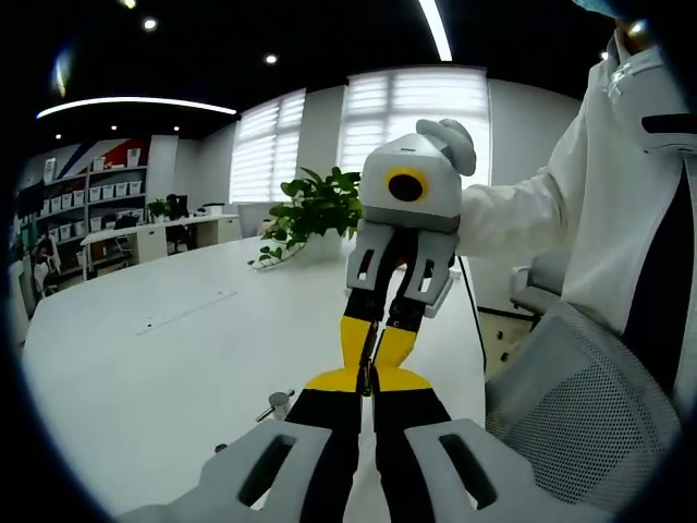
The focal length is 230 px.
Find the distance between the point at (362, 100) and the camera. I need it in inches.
91.5 inches
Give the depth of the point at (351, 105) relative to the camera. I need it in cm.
239.0 centimeters
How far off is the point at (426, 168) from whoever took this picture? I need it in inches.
5.0 inches
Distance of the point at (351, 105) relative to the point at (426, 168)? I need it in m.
3.001 meters
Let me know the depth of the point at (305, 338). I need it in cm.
38.2 centimeters
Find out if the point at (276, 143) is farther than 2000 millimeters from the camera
yes
